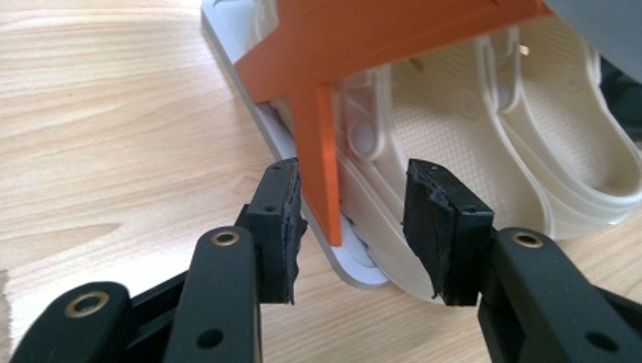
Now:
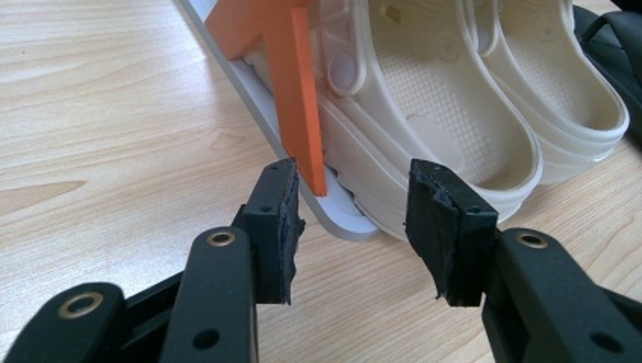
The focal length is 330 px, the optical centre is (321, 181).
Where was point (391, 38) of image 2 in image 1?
[412, 87]
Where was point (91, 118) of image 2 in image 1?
[127, 160]
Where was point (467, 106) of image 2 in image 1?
[483, 165]
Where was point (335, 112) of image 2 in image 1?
[353, 170]
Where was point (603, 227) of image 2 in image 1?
[620, 279]
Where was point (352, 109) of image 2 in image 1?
[369, 172]
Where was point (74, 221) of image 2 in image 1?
[111, 263]
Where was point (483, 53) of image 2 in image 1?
[504, 110]
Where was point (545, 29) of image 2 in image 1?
[570, 80]
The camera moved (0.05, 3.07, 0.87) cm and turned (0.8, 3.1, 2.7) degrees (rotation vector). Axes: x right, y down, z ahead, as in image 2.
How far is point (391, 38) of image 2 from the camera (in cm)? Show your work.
Match in image 1: (412, 87)
Lens distortion: small
Without the rotation = (412, 87) rotated by (-0.8, -3.1, -2.7) degrees = (388, 89)
Shift in y = 89 - 38 = 51 px
Pixels from centre = 89 - 181 = -92 px
Depth = (focal length * move down - pixels from centre * move ahead) / shift = (330 * 3.07 - (-92) * 0.87) / 51 = (1013.1 - (-80.04)) / 51 = 1093.14 / 51 = 21.4 cm
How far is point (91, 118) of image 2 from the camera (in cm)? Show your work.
Match in image 1: (127, 160)
Lens distortion: small
Without the rotation = (127, 160) rotated by (-0.8, -3.1, -2.7) degrees = (102, 174)
Shift in y = 174 - 118 = 56 px
Pixels from centre = 174 - 181 = -7 px
Depth = (focal length * move down - pixels from centre * move ahead) / shift = (330 * 3.07 - (-7) * 0.87) / 56 = (1013.1 - (-6.09)) / 56 = 1019.19 / 56 = 18.2 cm
